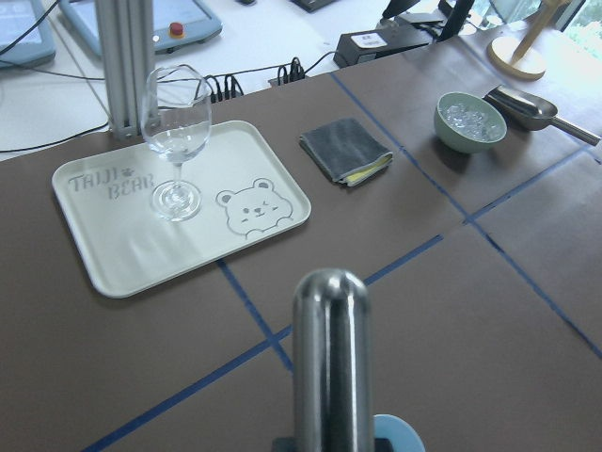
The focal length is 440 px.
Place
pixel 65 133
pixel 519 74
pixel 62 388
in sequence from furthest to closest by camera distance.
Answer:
pixel 519 74
pixel 65 133
pixel 62 388

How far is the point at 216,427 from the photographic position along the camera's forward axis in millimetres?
461

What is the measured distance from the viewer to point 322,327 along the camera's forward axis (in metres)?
0.115

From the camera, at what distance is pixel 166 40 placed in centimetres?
94.9

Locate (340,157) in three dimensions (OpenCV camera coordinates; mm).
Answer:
(63, -116, 719)

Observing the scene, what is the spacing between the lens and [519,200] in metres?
0.780

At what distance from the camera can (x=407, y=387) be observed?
53.2 centimetres

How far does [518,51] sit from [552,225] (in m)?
0.530

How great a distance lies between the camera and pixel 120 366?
0.475m

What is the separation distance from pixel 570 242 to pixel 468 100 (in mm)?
316

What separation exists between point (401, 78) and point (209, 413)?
29.58 inches

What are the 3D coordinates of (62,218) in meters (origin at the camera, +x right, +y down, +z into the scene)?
(-0.308, -0.012, 0.563)

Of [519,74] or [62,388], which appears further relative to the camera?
[519,74]

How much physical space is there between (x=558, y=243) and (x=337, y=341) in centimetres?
75.4

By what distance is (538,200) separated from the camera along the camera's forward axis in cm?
79.1

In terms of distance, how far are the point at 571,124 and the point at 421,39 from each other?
1.414 feet

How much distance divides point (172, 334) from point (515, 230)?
569 mm

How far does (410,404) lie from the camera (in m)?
0.522

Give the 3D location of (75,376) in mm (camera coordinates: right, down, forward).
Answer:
(-238, 155, 460)

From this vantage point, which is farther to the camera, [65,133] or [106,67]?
[65,133]

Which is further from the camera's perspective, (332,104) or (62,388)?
(332,104)

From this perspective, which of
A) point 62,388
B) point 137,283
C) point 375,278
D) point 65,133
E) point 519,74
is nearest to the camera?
point 62,388

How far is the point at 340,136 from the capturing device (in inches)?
29.57
